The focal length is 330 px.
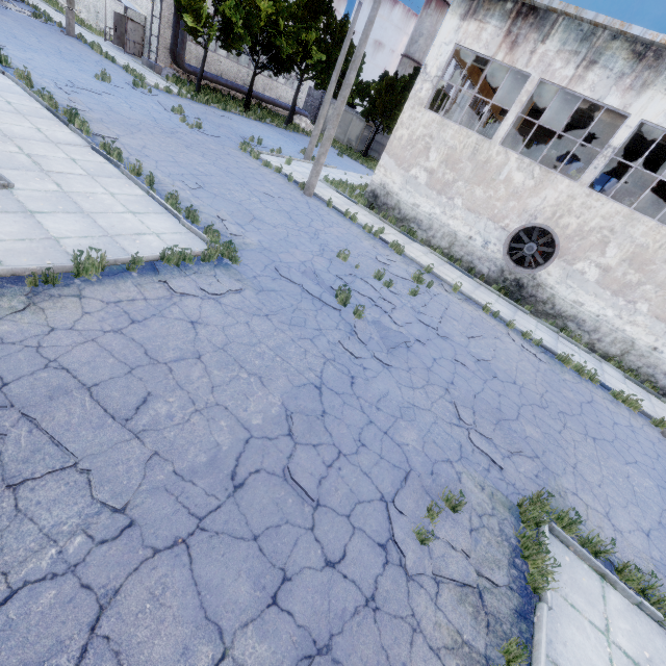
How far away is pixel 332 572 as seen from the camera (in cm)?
389

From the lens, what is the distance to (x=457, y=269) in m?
16.8

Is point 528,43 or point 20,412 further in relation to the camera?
point 528,43

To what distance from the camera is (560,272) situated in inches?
594

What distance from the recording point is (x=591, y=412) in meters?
10.2

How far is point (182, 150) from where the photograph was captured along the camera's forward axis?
45.0ft

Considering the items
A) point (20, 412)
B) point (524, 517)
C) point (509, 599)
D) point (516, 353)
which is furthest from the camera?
point (516, 353)

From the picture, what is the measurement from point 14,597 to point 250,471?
7.54ft

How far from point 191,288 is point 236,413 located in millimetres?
3200

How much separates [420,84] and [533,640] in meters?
19.9

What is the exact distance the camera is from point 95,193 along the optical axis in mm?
8297

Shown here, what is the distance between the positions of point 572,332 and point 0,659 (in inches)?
747

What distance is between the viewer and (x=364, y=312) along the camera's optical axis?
9211 millimetres

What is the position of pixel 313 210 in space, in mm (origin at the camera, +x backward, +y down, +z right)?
(-14648, -5379, -847)

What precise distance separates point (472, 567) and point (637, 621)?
9.81 feet

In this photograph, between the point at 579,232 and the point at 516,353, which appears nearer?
the point at 516,353

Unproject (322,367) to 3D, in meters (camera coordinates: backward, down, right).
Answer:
(-6.66, 0.70, -0.22)

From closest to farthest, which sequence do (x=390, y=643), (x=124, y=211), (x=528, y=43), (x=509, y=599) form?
1. (x=390, y=643)
2. (x=509, y=599)
3. (x=124, y=211)
4. (x=528, y=43)

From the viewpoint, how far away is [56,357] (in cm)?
455

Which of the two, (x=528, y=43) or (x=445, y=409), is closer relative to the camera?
(x=445, y=409)

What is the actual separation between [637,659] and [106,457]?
24.6 ft

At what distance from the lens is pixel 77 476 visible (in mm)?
3607

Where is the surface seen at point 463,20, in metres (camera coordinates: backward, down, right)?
(-14.49, -13.61, 5.68)
